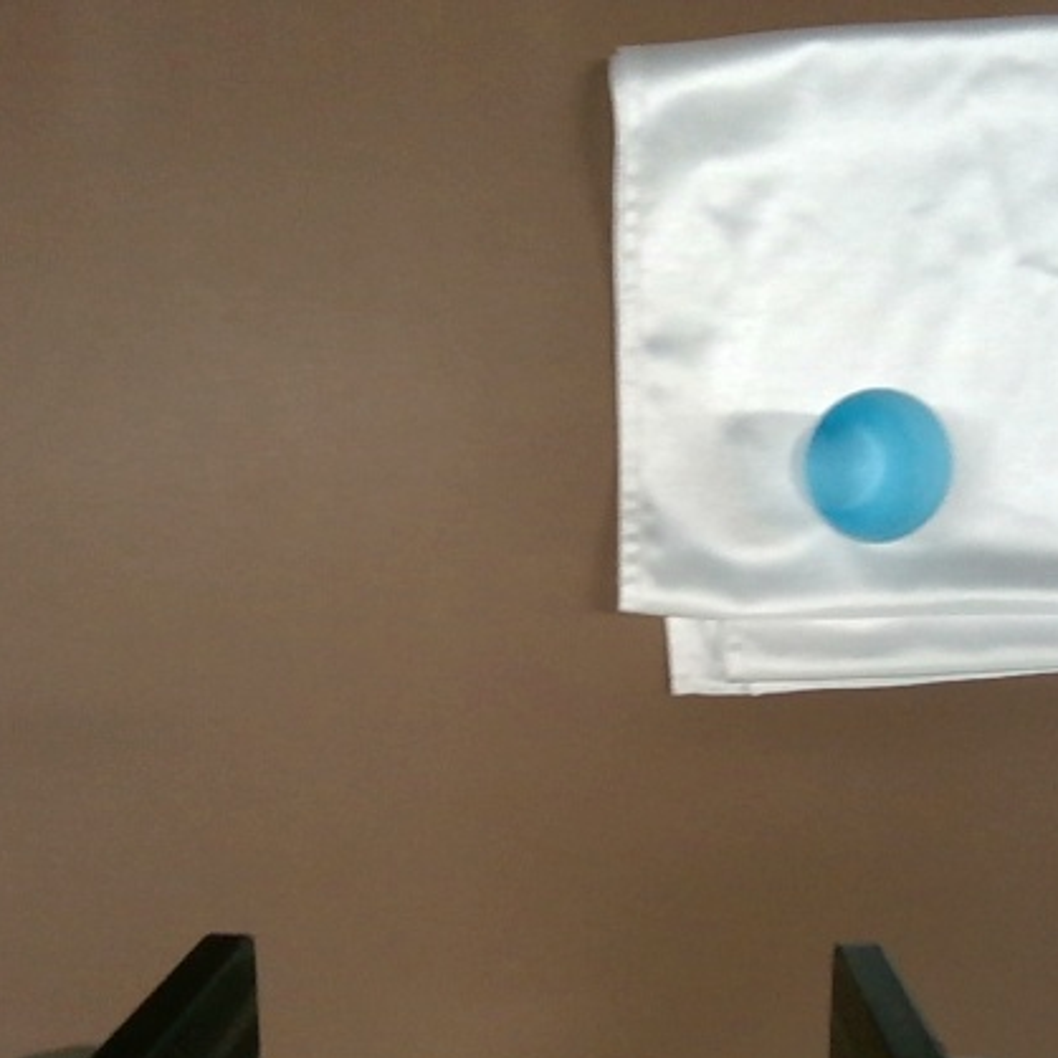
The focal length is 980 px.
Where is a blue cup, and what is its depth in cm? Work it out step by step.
Position in the image: (879, 466)
Edge pixels: (878, 388), (878, 540)
Size in the image = 540 − 388 = 152 px
Real size ≈ 7.4 cm
Distance = focal length × real size ÷ size in the image = 980 × 7.4 ÷ 152 = 47.7 cm
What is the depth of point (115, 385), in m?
0.55
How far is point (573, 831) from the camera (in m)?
0.59
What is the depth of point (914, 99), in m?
0.53
